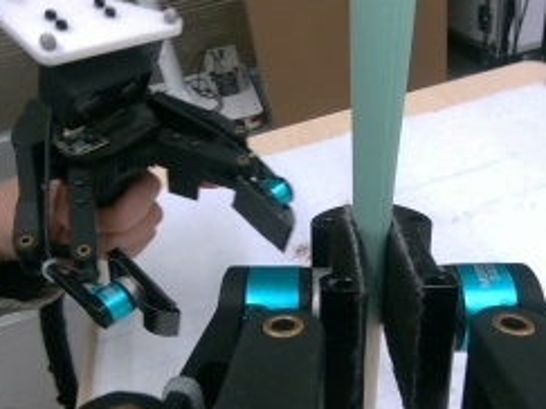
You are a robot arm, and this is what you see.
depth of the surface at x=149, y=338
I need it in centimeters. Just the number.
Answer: 35.8
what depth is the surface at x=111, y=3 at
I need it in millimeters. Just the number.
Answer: 214
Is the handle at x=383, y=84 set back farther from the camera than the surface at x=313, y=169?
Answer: No.
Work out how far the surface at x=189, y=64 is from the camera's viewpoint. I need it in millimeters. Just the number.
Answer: 2490
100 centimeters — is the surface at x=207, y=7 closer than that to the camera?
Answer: No.
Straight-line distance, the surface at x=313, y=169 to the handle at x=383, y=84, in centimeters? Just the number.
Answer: 42.0
